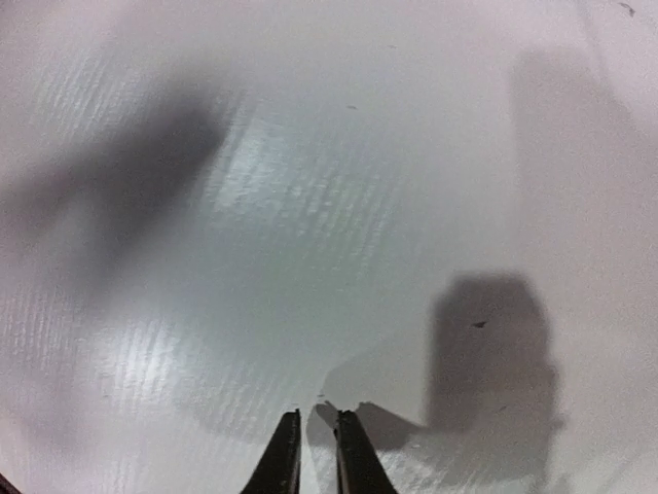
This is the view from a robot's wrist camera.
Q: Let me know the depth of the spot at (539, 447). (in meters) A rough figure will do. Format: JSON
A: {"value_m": 0.10}
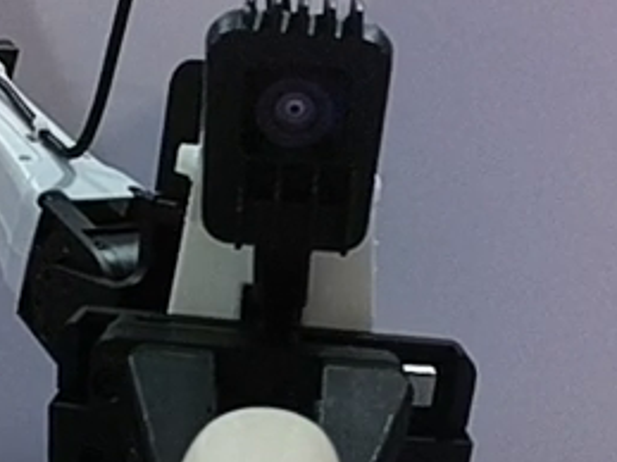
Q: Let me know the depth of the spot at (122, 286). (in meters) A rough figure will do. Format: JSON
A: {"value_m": 0.29}
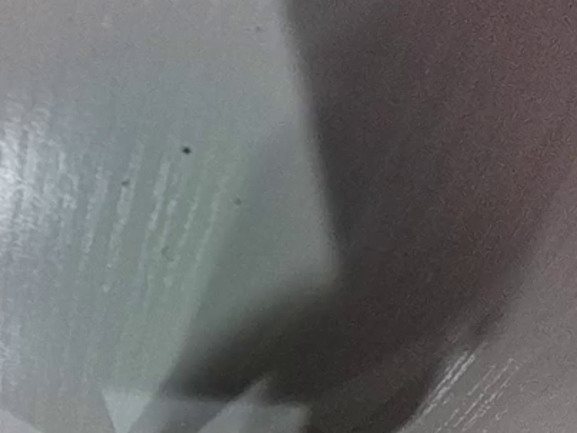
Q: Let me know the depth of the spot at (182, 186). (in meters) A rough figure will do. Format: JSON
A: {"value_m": 0.06}
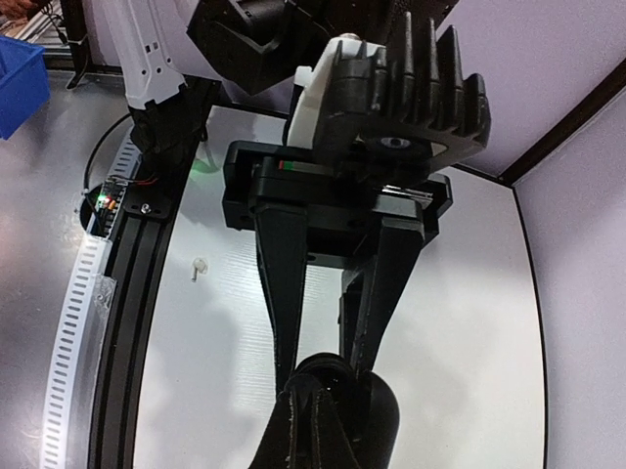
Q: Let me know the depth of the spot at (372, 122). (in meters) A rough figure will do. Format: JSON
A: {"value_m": 0.06}
